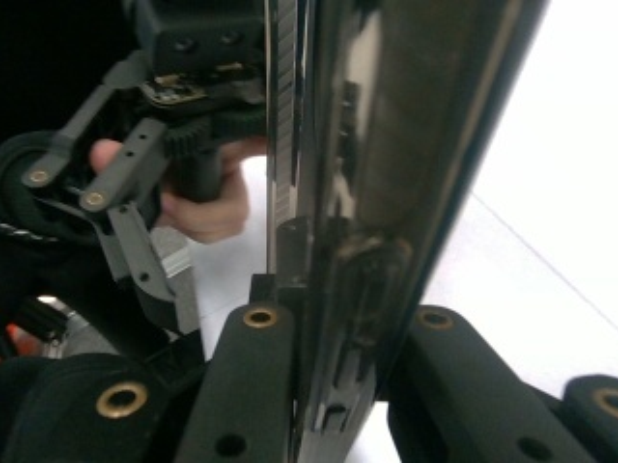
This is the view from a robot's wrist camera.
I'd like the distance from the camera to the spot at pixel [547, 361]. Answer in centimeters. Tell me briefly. The spot at pixel [547, 361] sits 19.7 cm from the camera.
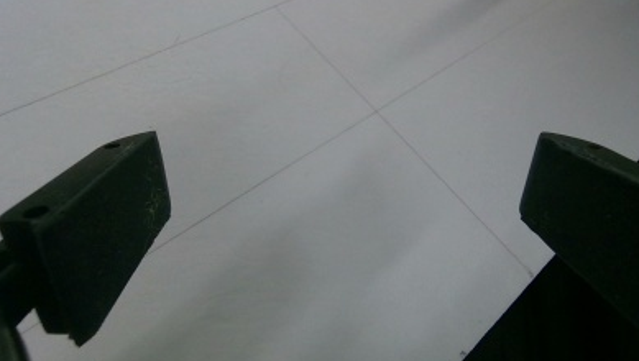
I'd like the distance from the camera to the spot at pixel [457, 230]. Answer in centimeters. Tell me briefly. The spot at pixel [457, 230] sits 16.4 cm from the camera.
